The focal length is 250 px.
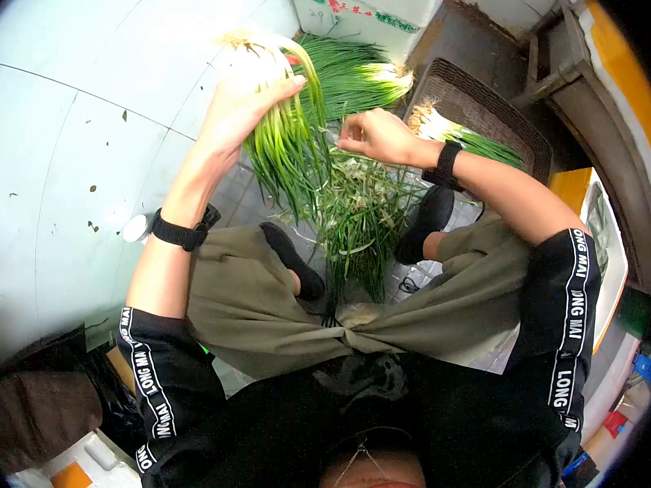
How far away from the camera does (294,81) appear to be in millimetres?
217

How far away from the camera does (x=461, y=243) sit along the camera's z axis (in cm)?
40.9

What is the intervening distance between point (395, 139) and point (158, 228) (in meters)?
0.312

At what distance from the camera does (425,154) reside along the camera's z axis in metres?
0.288

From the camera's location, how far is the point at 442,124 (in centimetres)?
68.1

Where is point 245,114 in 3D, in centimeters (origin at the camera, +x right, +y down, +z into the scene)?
(-7.4, -12.4, 20.6)

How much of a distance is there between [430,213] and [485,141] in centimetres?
35.4

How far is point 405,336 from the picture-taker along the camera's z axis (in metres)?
0.367

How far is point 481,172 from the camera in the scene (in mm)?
248

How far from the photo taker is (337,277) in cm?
78.0

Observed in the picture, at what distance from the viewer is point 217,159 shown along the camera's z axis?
21.5 centimetres

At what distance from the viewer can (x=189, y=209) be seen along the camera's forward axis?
0.733 ft

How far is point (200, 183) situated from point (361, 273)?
0.621 metres

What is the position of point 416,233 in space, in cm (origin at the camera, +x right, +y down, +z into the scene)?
(28.9, -3.4, 75.7)

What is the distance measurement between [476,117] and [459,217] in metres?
0.380

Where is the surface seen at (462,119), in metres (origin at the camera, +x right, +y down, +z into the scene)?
(0.492, -0.432, 0.696)
